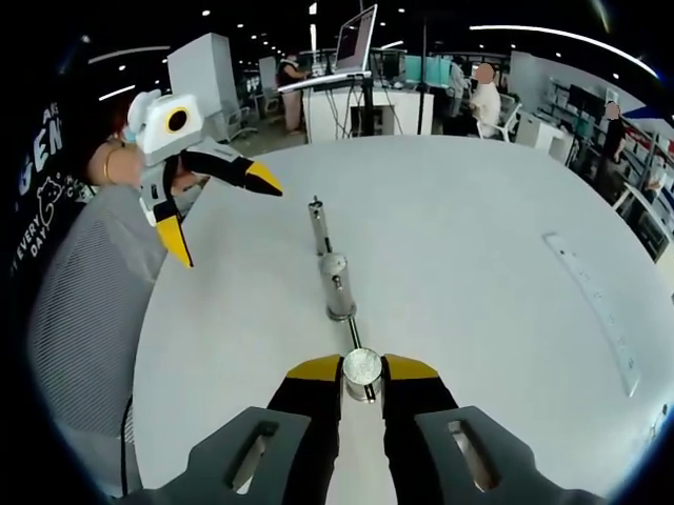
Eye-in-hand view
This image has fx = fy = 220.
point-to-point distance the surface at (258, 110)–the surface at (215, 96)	1438 millimetres.
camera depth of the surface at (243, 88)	3285 millimetres.
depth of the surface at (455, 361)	153 millimetres.
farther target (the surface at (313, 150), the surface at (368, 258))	The surface at (313, 150).
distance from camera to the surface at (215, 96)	2423 millimetres.
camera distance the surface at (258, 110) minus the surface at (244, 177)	3544 millimetres.
